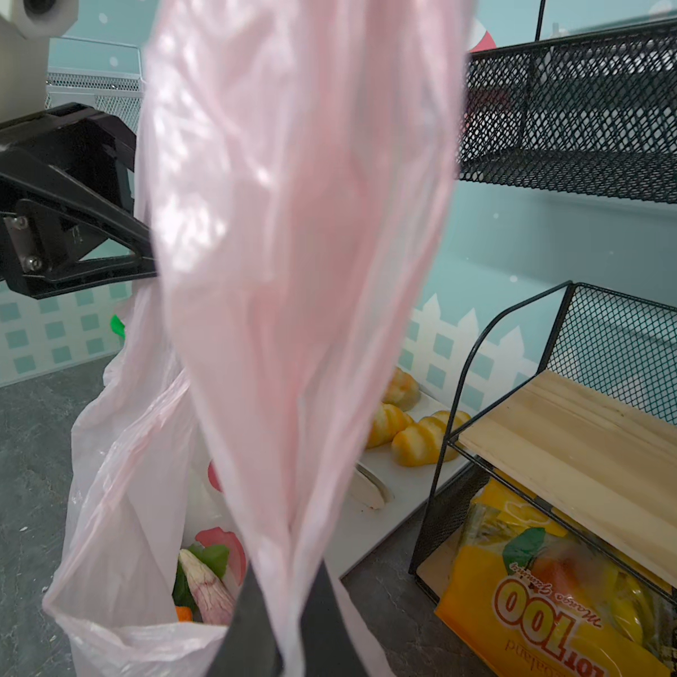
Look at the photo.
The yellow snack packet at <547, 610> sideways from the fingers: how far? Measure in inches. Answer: Just about 7.2 in right.
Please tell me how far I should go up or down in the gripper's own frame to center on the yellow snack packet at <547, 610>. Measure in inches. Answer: It's 7.8 in down in the gripper's frame.
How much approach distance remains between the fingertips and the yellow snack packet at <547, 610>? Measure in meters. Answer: Around 0.088 m forward.
